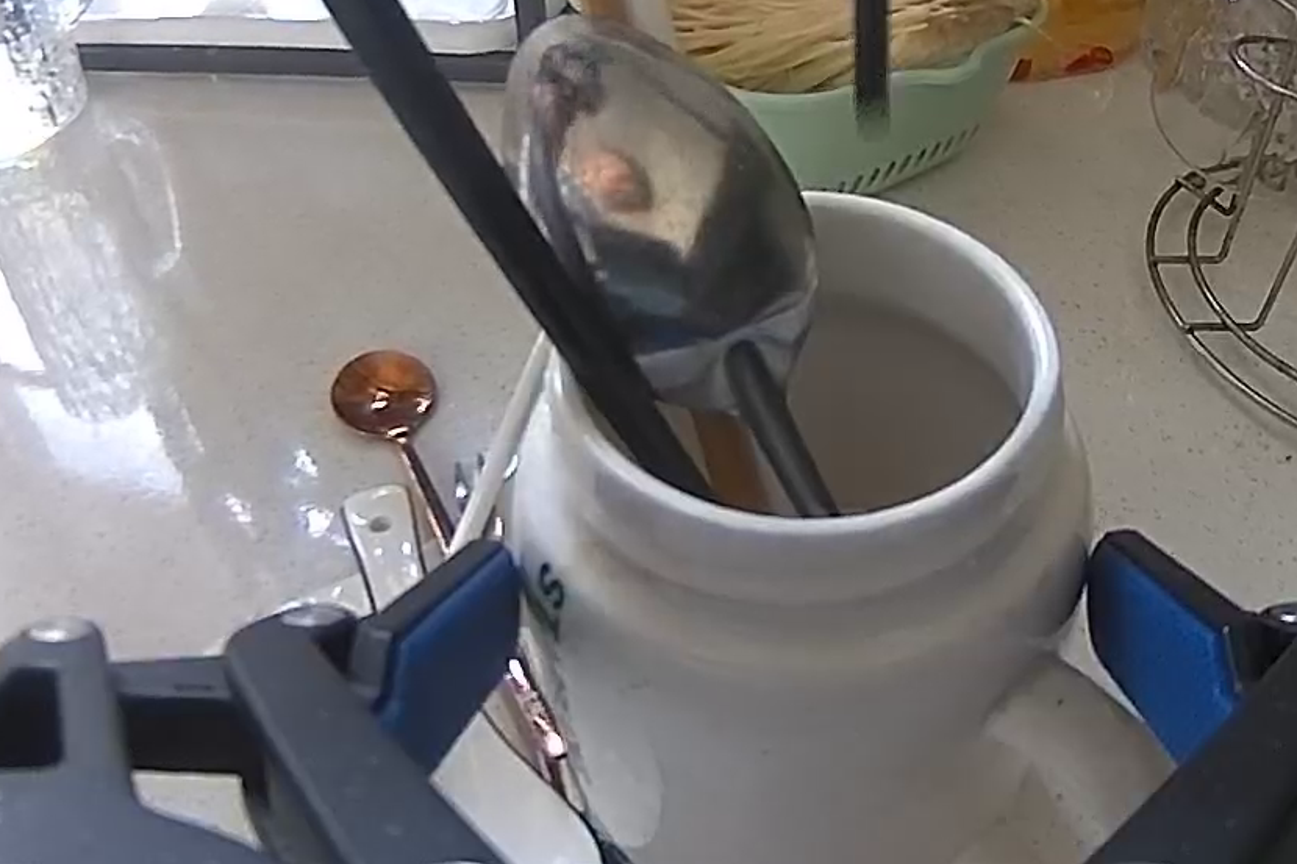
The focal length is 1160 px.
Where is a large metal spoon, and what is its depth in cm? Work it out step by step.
Location: (644, 174)
Edge pixels: (617, 321), (798, 192)
Size in the image = √((798 − 617)² + (321 − 192)²) = 222 px
Actual size ≈ 2.8 cm
Depth = focal length × actual size / size in the image = 1160 × 2.8 / 222 = 14.6 cm
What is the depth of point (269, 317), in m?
0.35
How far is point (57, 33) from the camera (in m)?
0.44
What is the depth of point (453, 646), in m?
0.10
